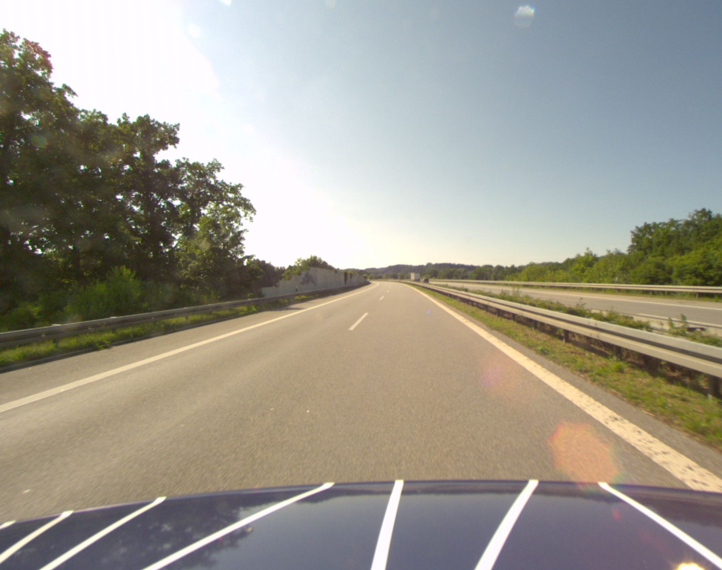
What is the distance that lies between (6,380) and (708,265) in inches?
1274

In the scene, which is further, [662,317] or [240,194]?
[240,194]

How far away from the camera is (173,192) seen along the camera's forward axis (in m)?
48.9

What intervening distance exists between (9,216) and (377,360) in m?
29.4

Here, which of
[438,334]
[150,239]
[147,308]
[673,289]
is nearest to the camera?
[438,334]

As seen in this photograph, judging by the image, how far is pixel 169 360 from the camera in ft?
31.6

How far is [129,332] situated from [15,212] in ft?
75.7

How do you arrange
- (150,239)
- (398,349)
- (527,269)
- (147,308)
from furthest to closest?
1. (527,269)
2. (150,239)
3. (147,308)
4. (398,349)

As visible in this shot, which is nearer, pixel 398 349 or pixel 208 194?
pixel 398 349

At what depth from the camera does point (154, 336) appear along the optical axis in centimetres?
1315

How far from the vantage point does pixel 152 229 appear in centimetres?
4737

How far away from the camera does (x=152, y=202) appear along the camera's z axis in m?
46.9

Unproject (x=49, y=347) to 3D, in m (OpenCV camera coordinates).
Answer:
(-8.25, 1.67, 11.56)

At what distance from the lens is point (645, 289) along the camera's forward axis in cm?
2453

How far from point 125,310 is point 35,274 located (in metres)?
15.8

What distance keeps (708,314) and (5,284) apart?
144ft

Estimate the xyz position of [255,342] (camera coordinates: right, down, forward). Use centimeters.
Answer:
(-284, 160, 1133)

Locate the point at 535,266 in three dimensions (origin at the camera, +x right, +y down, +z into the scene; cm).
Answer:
(2791, -291, 6050)

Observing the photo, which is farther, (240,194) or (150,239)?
(240,194)

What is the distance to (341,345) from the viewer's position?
1012cm

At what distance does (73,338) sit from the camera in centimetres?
1062

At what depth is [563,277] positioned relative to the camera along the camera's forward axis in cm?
4805

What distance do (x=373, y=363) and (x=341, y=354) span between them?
1300mm
